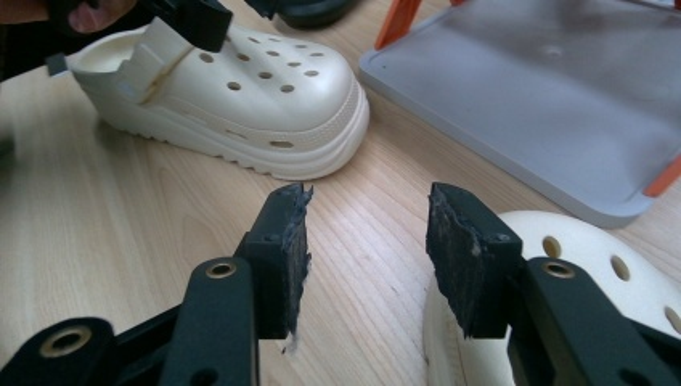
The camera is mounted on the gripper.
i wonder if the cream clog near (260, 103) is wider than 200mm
no
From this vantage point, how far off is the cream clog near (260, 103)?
0.22m
